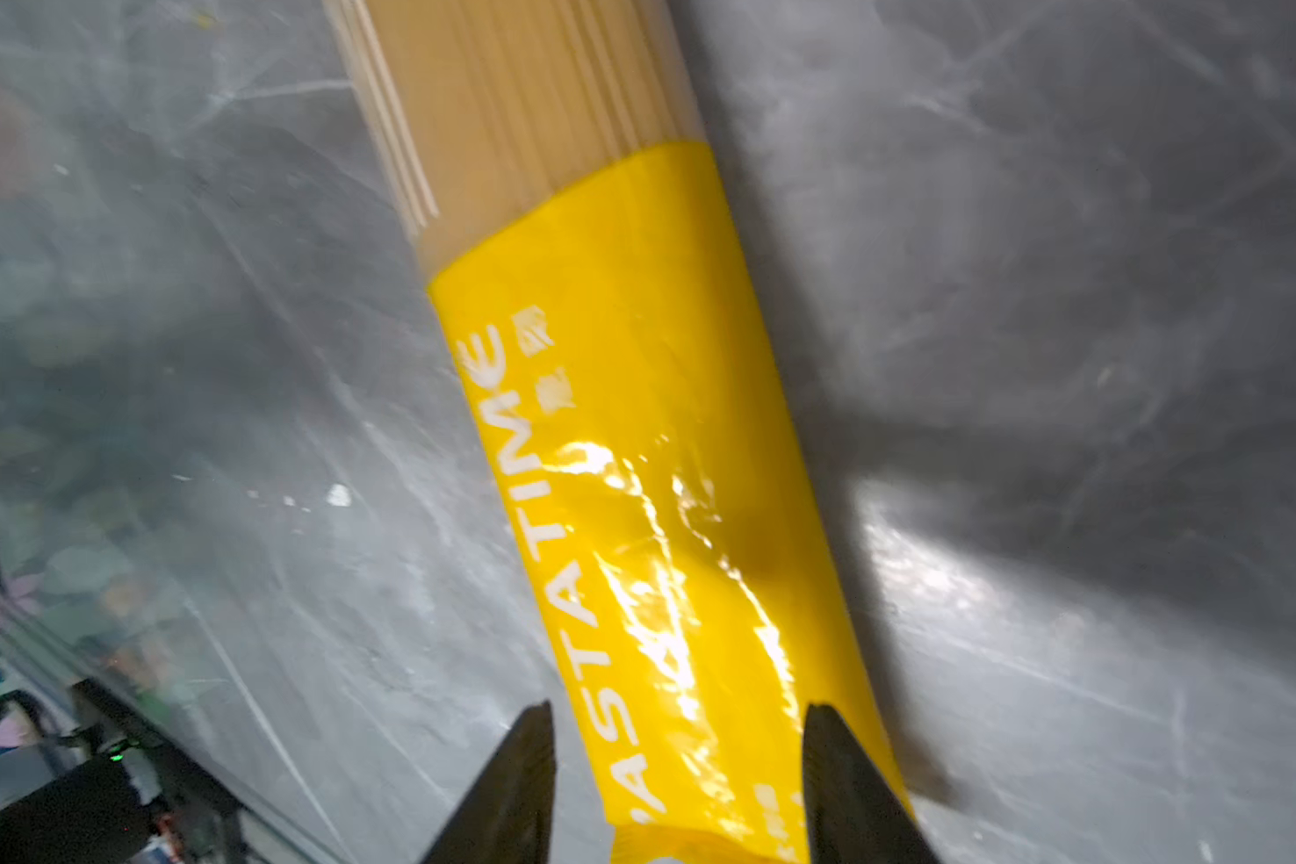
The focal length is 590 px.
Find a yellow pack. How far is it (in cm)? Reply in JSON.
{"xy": [601, 319], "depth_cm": 11.7}
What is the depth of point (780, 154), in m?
0.120
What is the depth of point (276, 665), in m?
0.279
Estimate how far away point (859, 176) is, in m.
0.114
